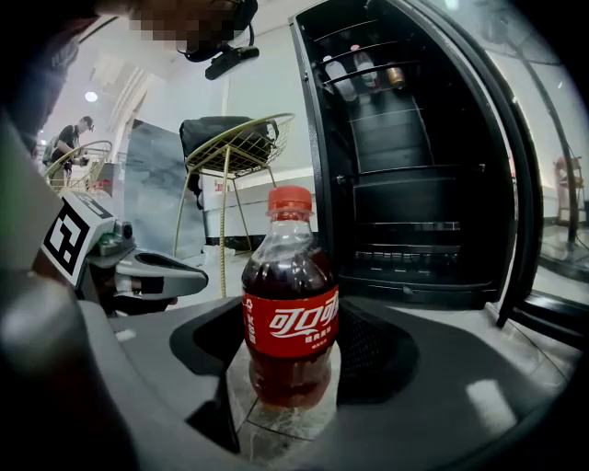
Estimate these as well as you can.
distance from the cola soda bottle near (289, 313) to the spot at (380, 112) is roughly 0.685 m
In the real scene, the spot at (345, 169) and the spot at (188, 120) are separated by 0.598 m, point to point.
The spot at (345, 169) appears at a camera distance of 0.350 m.
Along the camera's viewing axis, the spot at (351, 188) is 0.377 m out.
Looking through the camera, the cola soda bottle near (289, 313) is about 0.059 m away.
